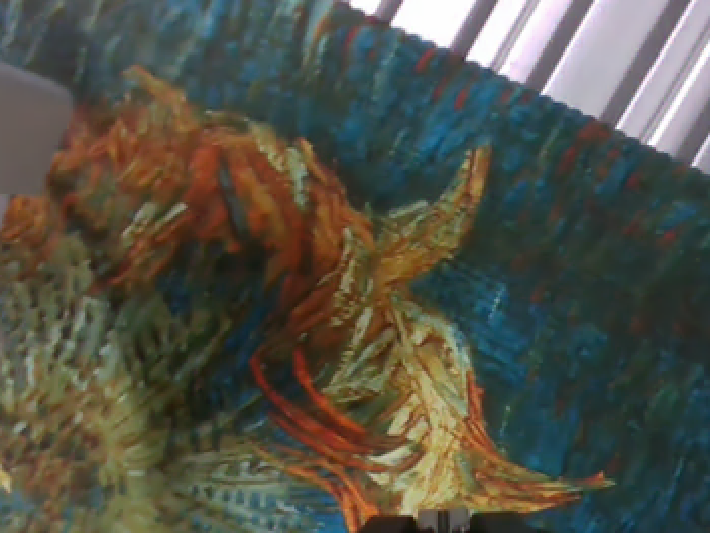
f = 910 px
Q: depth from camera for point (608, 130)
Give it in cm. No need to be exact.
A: 43 cm
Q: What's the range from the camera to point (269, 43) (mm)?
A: 456 mm
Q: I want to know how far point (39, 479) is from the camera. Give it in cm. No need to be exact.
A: 47 cm
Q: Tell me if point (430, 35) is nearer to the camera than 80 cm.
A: Yes
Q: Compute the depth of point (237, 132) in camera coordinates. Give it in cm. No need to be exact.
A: 46 cm
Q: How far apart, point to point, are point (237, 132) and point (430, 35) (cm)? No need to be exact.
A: 11 cm
